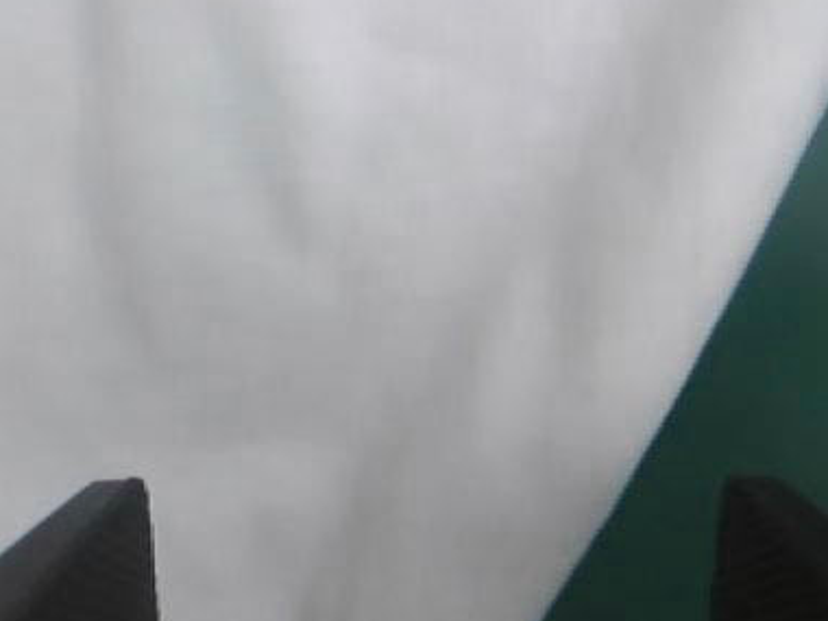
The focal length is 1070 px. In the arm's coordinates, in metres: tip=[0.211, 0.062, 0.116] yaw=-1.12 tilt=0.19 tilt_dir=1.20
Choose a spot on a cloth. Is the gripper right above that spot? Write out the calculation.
Cloth: at (301, 164)
Where the gripper would land: (460, 415)
Error right in the picture: about -0.025 m
Error up in the picture: about 0.039 m
Picture right, in the arm's axes = (cos(yaw), sin(yaw)) = (cos(-1.12), sin(-1.12)) = (0.436, -0.900)
Picture up, in the arm's axes = (-sin(yaw), cos(yaw)) = (0.900, 0.436)
Move = error right * picture right + error up * picture up = -0.025 * (0.436, -0.900) + 0.039 * (0.900, 0.436) = (0.024, 0.040) m
Target = tip + move = (0.211, 0.062) + (0.024, 0.040) = (0.235, 0.102) m
Distance to move = sqrt(0.024^2 + 0.040^2) = 0.047 m
Lined up (within 0.02 m)? 0.047 >= 0.02, so no
